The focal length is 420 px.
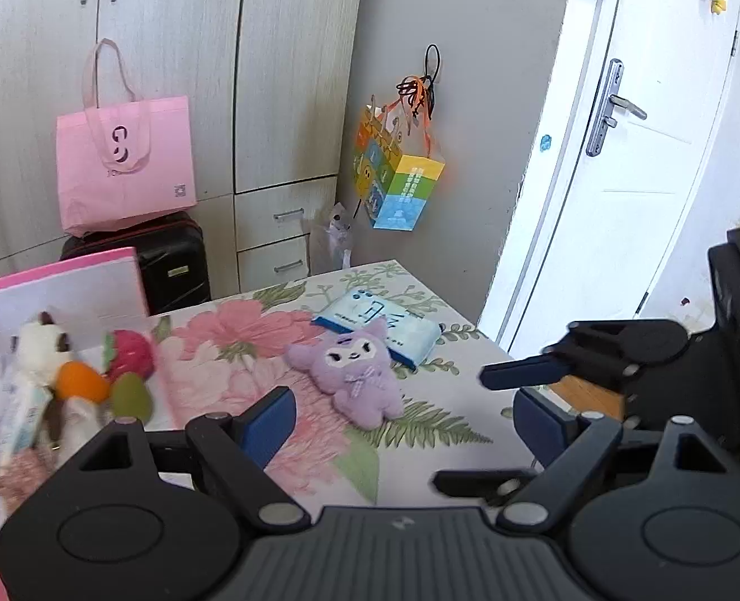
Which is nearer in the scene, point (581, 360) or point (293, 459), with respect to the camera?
point (581, 360)

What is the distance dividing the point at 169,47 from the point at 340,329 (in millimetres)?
793

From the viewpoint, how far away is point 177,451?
0.295 ft

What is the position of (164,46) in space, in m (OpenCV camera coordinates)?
(-0.476, -0.566, 0.729)

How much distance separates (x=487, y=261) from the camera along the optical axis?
841 mm

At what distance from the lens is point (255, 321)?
1.496 feet

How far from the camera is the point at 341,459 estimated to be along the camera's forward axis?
1.086 feet

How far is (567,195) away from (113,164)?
0.96 m

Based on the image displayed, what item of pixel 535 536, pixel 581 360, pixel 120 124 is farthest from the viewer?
pixel 120 124

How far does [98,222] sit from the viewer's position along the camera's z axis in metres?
0.73

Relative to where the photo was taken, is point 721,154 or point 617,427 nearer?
point 617,427

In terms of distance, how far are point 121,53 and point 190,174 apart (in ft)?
1.13

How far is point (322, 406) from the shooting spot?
1.229 feet

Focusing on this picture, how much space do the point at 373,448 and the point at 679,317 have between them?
1530mm

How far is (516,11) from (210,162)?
2.610ft

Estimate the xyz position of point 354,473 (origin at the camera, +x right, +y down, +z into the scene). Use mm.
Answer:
(-14, 141, 320)

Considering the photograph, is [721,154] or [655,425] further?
[721,154]

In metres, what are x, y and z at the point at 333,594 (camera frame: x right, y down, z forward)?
(-0.005, 0.036, 0.042)

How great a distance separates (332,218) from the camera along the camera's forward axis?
4.109 feet

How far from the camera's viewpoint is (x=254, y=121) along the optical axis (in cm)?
98.6

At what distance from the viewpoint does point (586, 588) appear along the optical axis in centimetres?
4.0

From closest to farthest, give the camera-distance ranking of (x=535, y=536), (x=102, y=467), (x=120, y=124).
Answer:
(x=535, y=536) → (x=102, y=467) → (x=120, y=124)

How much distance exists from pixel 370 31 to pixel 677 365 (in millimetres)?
1142
